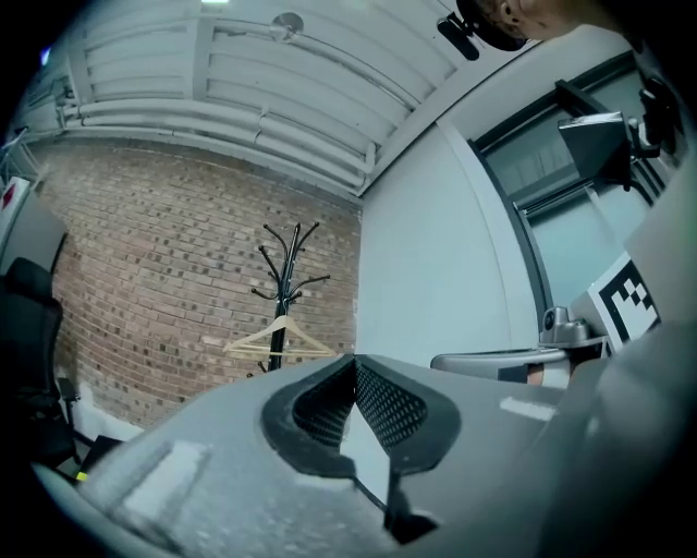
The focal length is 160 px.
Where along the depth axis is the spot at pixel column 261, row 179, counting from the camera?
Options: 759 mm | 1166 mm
1166 mm
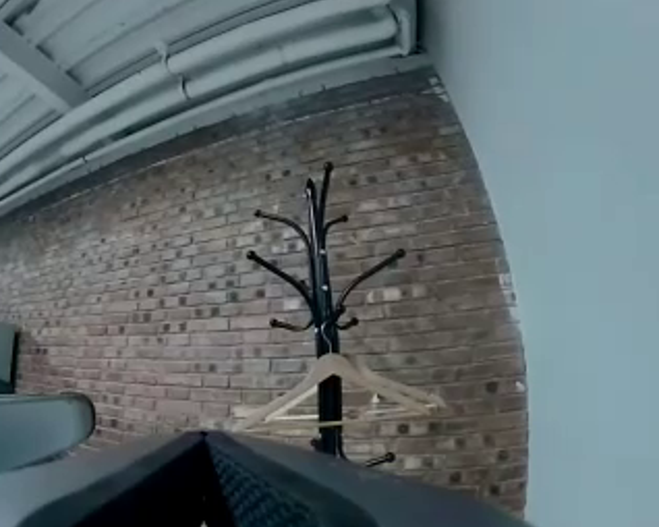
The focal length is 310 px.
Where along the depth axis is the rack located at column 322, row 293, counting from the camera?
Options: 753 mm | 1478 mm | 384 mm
753 mm
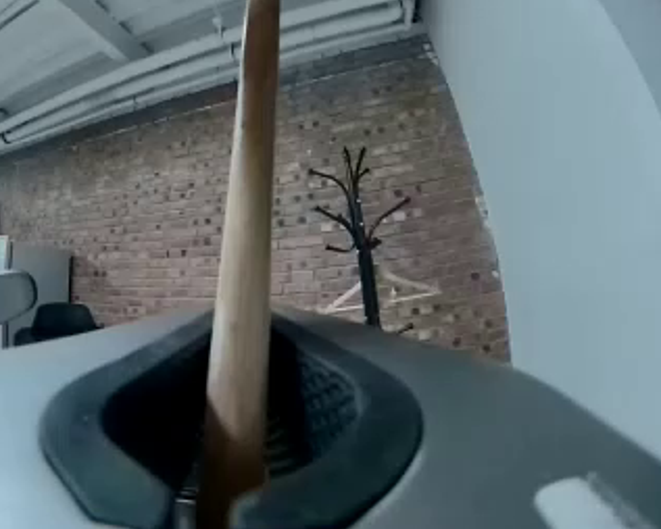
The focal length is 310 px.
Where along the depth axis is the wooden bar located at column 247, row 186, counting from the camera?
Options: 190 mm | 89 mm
89 mm
